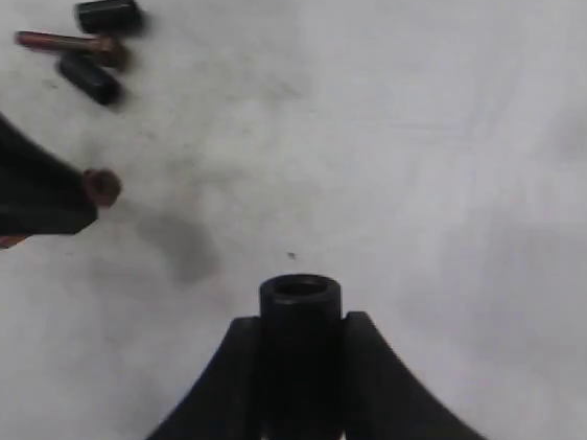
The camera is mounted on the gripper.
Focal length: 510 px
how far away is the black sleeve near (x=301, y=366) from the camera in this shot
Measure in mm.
103 mm.
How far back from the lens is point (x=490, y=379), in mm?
237 mm.
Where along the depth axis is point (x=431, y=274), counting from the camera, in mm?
243 mm.
